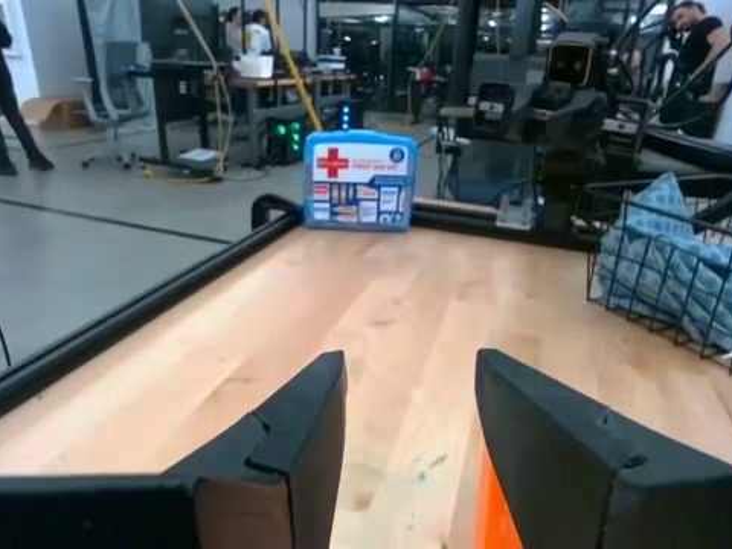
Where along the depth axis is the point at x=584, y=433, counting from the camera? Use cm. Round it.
7

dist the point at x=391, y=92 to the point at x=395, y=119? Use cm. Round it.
28

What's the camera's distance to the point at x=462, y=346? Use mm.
452

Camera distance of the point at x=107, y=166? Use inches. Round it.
188

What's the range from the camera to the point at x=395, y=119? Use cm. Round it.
513

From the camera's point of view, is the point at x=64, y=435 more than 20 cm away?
Yes.

